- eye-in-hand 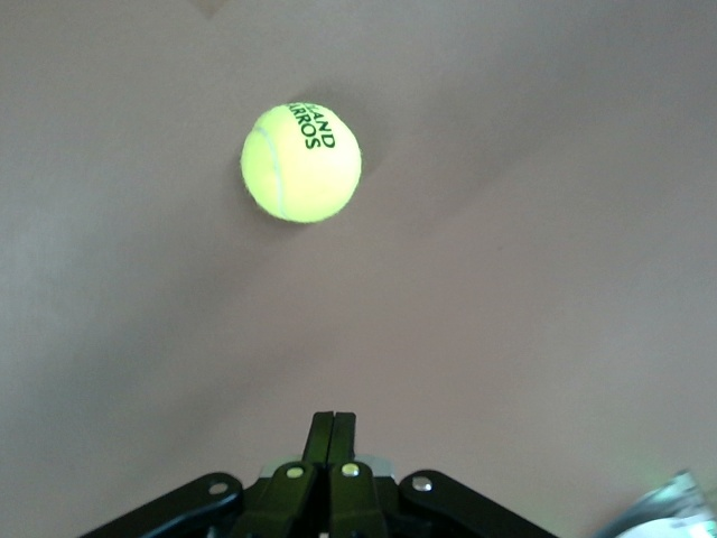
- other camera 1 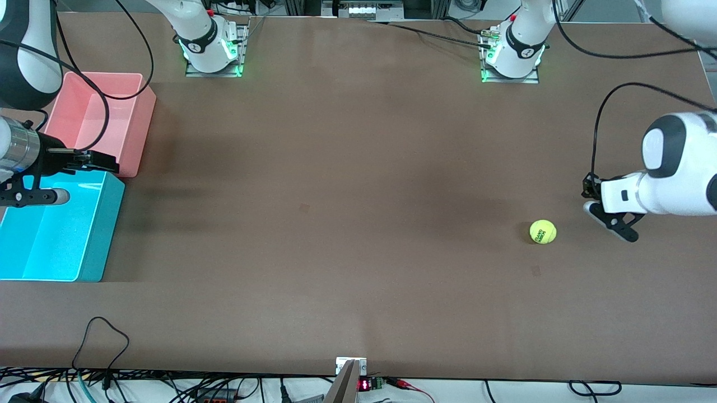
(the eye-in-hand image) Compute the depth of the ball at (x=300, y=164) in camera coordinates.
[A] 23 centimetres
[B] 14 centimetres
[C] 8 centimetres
A
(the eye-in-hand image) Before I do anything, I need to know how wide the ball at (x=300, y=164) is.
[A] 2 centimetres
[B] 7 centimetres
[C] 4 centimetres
B
